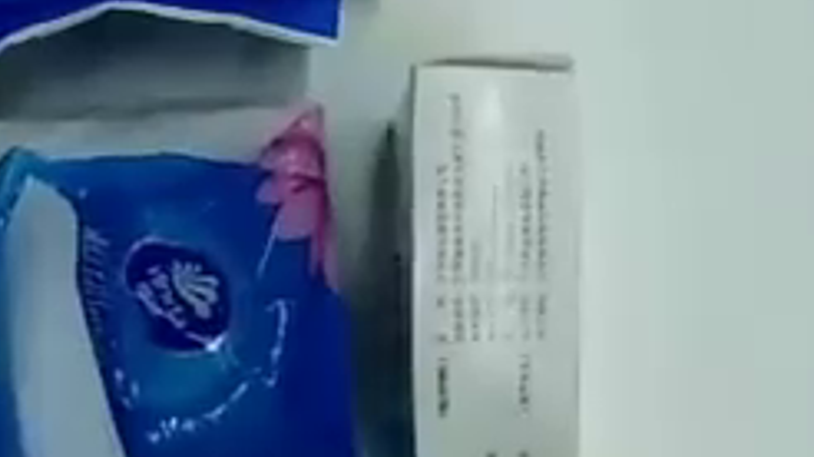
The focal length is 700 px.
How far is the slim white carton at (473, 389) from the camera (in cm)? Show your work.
Actual span: about 2.7 cm
Edges: (411, 389), (577, 389)
Span in the image = 577 - 411 = 166 px
Depth = focal length * actual span / span in the image = 700 * 2.7 / 166 = 11.4 cm
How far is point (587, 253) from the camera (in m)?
0.175
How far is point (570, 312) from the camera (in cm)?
11.2
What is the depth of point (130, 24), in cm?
14.8
